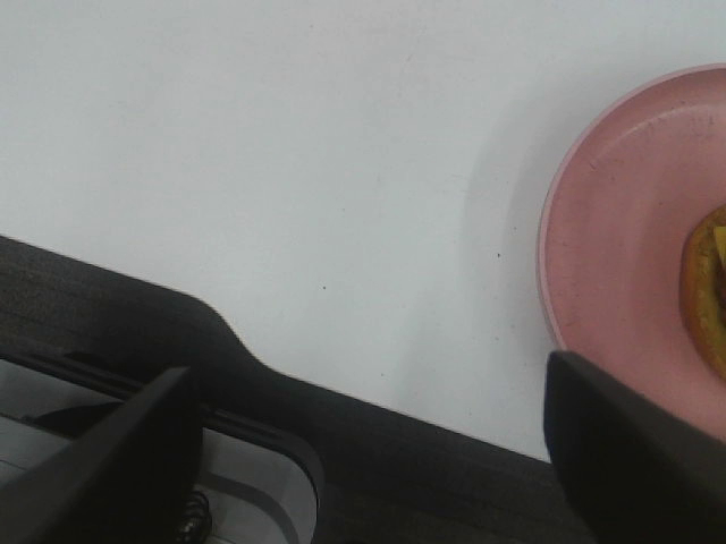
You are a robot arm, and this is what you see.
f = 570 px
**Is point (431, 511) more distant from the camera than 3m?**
Nope

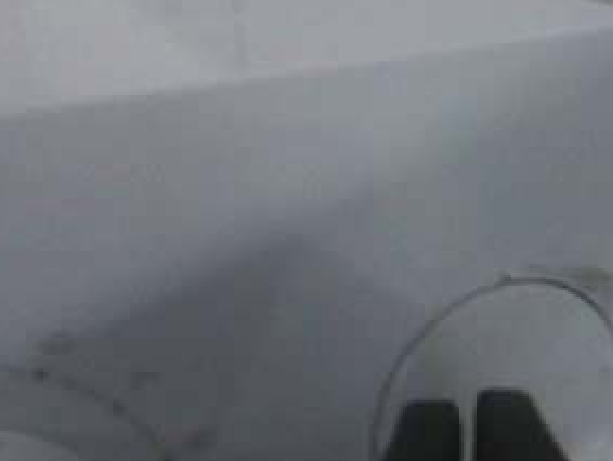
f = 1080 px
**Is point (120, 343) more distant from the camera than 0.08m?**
Yep

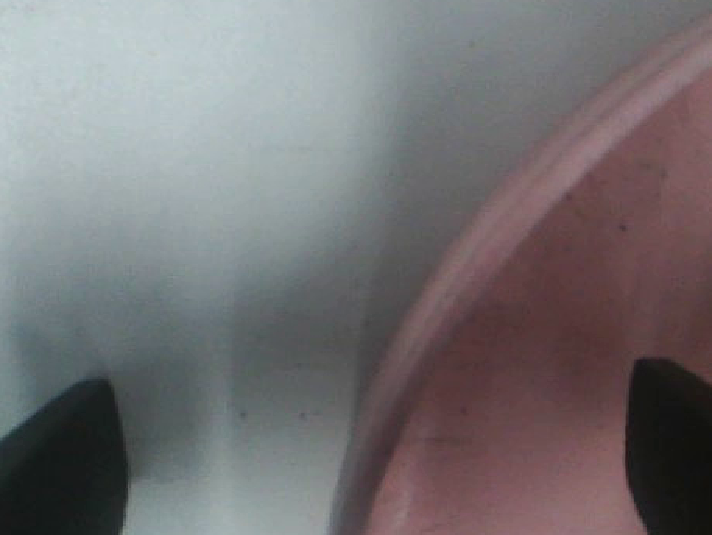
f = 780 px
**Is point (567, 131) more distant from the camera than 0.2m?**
Nope

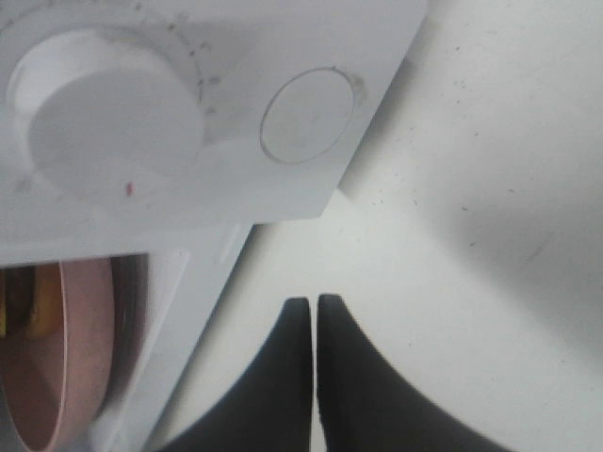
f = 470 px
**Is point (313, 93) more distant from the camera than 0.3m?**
Nope

